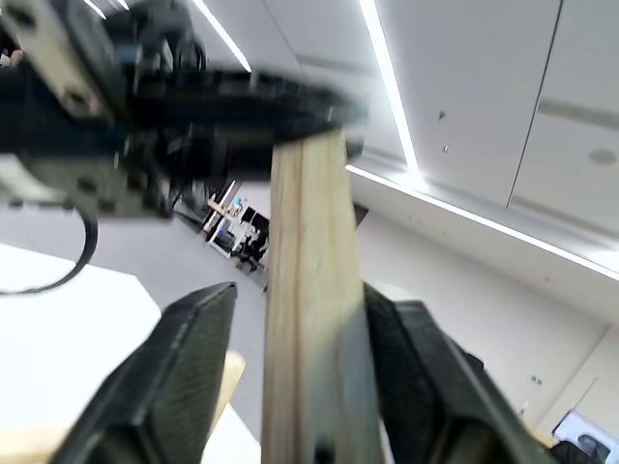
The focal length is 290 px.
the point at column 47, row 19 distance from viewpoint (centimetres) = 7.8
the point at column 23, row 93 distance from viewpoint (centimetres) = 10.0
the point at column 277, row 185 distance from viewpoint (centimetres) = 10.8
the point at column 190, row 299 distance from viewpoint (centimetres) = 8.1
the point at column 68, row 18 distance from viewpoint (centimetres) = 8.0
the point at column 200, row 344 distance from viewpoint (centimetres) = 7.3
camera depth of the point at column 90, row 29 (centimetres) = 8.9
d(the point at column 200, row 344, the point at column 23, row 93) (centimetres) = 11.0
